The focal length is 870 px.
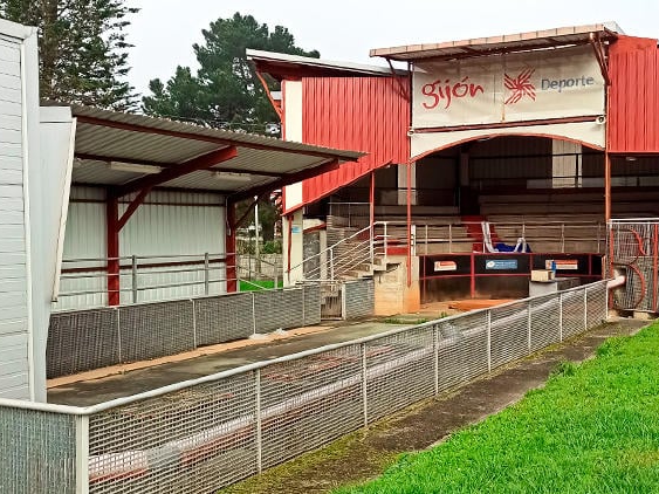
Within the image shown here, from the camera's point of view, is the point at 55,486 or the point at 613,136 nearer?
the point at 55,486

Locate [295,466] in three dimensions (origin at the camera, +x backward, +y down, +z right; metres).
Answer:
(-8.48, 2.14, -0.33)

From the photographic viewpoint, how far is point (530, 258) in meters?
28.5

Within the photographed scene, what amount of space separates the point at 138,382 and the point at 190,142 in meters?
4.93

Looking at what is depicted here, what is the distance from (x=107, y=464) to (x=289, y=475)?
7.01 ft

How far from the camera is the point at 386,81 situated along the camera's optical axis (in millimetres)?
27095

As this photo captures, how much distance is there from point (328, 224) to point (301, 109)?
3852 mm

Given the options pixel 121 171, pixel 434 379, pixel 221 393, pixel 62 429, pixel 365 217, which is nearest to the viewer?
pixel 62 429

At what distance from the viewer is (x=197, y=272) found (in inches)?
857

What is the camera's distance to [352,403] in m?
9.81

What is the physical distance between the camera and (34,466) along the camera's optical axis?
21.6ft

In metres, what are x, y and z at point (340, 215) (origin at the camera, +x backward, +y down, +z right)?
(-30.81, -1.10, 0.37)

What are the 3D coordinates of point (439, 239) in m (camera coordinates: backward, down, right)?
(-29.80, -0.26, 3.76)

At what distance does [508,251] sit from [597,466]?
73.4 ft

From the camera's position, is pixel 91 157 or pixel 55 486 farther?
pixel 91 157

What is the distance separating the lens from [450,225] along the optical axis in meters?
30.0

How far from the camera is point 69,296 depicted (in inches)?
709

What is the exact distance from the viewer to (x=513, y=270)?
2850 cm

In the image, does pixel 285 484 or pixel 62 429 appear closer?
pixel 62 429

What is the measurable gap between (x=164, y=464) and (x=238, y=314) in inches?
473

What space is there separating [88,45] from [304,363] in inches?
1949

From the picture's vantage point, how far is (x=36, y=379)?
29.1 ft

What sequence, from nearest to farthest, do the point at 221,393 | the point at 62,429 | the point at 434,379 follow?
the point at 62,429 → the point at 221,393 → the point at 434,379
